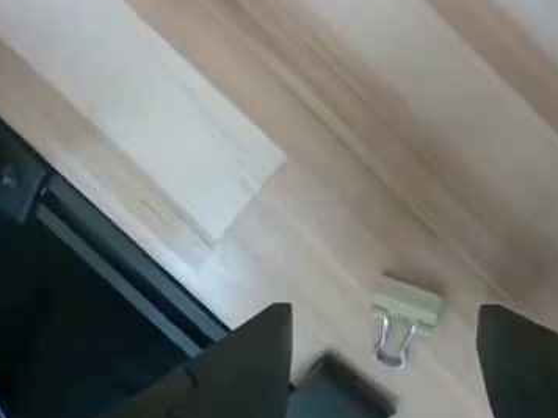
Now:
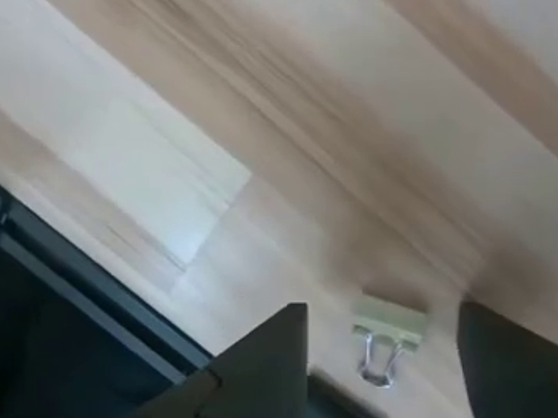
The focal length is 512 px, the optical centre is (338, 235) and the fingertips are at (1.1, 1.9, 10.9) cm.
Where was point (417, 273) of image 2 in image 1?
[435, 256]
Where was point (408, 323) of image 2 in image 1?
[425, 304]
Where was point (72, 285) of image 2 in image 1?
[103, 258]
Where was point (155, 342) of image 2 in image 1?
[178, 317]
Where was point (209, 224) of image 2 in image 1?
[241, 203]
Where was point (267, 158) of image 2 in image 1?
[301, 141]
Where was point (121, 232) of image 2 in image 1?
[156, 208]
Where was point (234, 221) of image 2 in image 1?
[265, 201]
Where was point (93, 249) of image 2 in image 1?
[127, 224]
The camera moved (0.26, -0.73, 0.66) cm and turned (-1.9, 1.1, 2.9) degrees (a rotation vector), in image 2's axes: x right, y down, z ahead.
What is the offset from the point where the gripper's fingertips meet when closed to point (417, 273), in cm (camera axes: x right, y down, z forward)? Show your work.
Same point in image 1: (435, 256)
Lens distortion: small
With the camera's turn undone = (435, 256) rotated by (1.9, -1.1, -2.9) degrees = (425, 234)
Parallax in y = 234 - 273 = -39 px
Pixels from centre = 234 - 235 = -1 px
Depth = (focal length * move down - pixels from centre * move ahead) / parallax = (512 * (-0.73) - (-1) * 0.66) / (-39) = (-373.76 - (-0.66)) / (-39) = -373.1 / (-39) = 9.6 cm
Right of the camera = (x - centre x) * depth / focal length = (417 - 338) * 9.6 / 512 = 1.5 cm
Down from the camera = (y - centre y) * depth / focal length = (273 - 235) * 9.6 / 512 = 0.7 cm
Offset = (right, down, depth) - fingertips = (1.5, 0.7, 9.6) - (1.1, 1.9, 10.9) = (0.4, -1.2, -1.3) cm
If I closed now, would that point be between the fingertips? maybe
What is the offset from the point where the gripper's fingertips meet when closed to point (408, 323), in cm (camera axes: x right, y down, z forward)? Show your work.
Same point in image 1: (425, 304)
Lens distortion: small
With the camera's turn undone = (425, 304) rotated by (1.9, -1.1, -2.9) degrees = (418, 282)
Parallax in y = 282 - 323 = -41 px
Pixels from centre = 282 - 235 = 47 px
Depth = (focal length * move down - pixels from centre * move ahead) / parallax = (512 * (-0.73) - 47 * 0.66) / (-41) = (-373.76 - 31.02) / (-41) = -404.78 / (-41) = 9.9 cm
Right of the camera = (x - centre x) * depth / focal length = (408 - 338) * 9.9 / 512 = 1.4 cm
Down from the camera = (y - centre y) * depth / focal length = (323 - 235) * 9.9 / 512 = 1.7 cm
Offset = (right, down, depth) - fingertips = (1.4, 1.7, 9.9) - (1.1, 1.9, 10.9) = (0.3, -0.2, -1.0) cm
If I closed now, would that point be between the fingertips? yes
